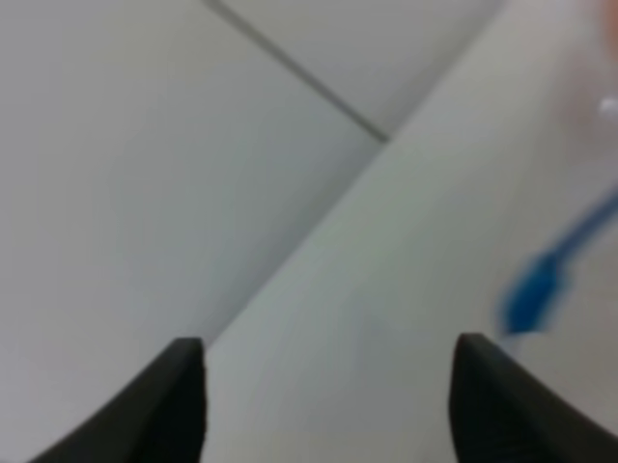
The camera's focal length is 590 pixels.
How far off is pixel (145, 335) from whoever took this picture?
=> The camera is 49.2 cm from pixel (145, 335).
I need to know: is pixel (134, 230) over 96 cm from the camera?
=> No
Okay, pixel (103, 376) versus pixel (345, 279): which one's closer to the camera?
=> Pixel (345, 279) is closer.
